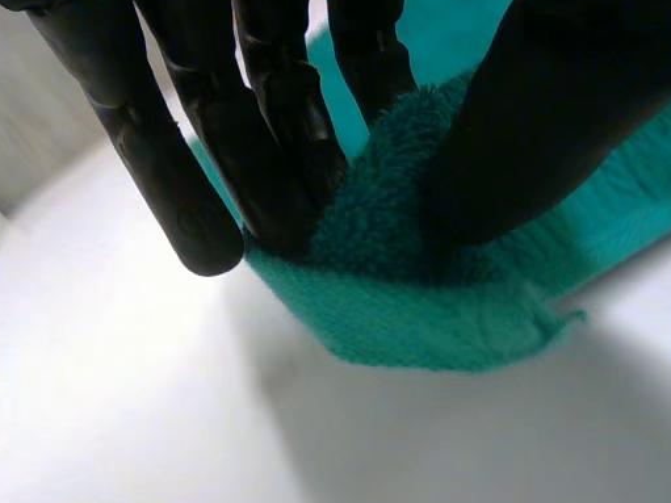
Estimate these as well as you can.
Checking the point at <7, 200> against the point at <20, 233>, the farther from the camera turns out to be the point at <7, 200>.
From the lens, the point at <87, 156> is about 0.649m away.
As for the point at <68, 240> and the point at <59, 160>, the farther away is the point at <59, 160>.
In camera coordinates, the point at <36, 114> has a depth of 0.626m.
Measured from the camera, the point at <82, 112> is 0.641m away.
